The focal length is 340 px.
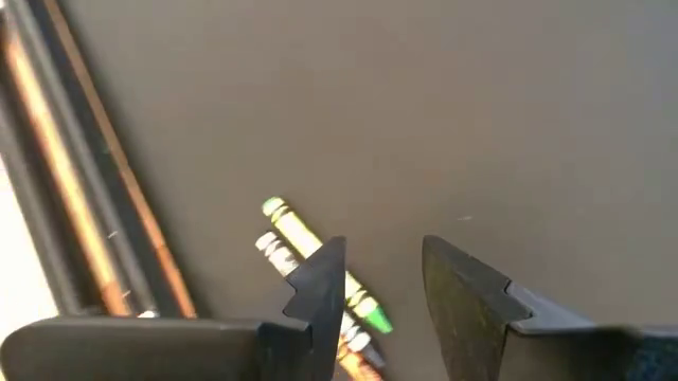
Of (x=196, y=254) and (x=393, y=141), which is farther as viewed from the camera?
(x=196, y=254)

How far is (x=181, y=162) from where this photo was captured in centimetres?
21.2

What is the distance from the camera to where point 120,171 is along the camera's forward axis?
0.215 m

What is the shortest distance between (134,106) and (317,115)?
0.420 ft

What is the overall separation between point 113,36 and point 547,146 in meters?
0.274

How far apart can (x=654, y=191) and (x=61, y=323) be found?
20.1 cm

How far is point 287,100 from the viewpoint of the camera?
19.5 centimetres

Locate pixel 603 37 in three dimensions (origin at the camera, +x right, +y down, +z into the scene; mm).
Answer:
(120, -72, 155)

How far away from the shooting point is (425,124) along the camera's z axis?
0.573 ft

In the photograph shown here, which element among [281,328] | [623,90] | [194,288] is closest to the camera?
[281,328]

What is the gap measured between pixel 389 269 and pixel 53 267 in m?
0.202

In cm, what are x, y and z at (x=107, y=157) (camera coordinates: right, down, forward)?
(-14.9, -2.3, 21.5)

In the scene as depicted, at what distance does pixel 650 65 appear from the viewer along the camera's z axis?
15.0cm

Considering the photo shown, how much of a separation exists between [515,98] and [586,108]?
31mm

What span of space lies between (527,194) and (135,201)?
0.729 ft

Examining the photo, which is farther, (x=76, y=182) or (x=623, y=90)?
(x=76, y=182)

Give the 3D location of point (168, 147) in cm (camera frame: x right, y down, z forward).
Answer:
(-10.9, -2.9, 21.5)

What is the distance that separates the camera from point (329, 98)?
0.188 meters

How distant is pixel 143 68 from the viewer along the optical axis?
222 mm

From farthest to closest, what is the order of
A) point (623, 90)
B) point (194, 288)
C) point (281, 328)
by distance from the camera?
point (194, 288) > point (623, 90) > point (281, 328)

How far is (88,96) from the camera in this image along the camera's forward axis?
0.741ft

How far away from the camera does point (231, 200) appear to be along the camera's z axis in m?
0.202

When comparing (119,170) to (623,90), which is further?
(119,170)
